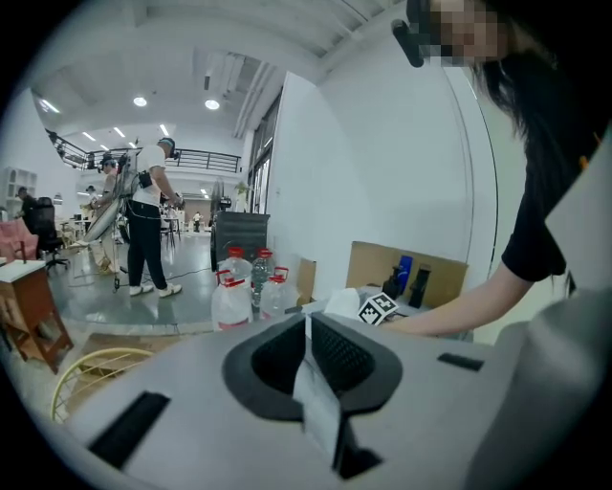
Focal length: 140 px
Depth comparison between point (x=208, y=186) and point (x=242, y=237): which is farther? point (x=208, y=186)
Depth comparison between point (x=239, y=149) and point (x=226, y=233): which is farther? point (x=239, y=149)
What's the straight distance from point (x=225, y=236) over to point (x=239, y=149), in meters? 6.14 m
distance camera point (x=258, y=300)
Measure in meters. 1.26 m
